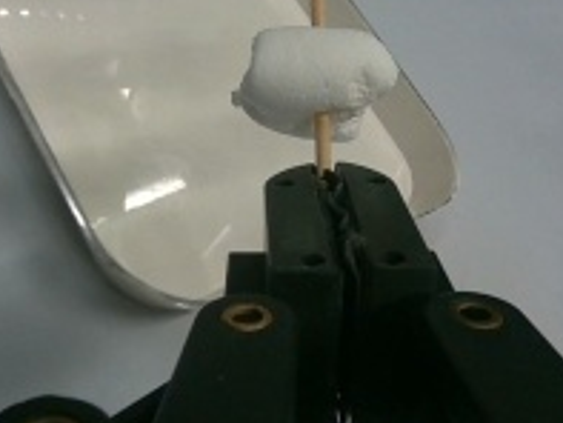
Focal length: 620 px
In camera coordinates, pixel (204, 10) has a depth of 234 millimeters.
Between pixel (184, 87) and pixel (470, 335), the distance is 159 millimeters.
Seen from the camera, pixel (184, 87) lies at a depth of 209 millimeters.
The distance separating pixel (332, 284) and pixel (158, 187) is roughly 113 millimeters.
For pixel (470, 335) versus pixel (158, 187), closer to the camera is pixel (470, 335).
Between pixel (332, 284) and pixel (178, 312), the object deeper in the scene is pixel (178, 312).
The scene depth at pixel (495, 264) is 248 millimeters.
The distance separating pixel (204, 10) and pixel (495, 264) is roughly 151 millimeters.
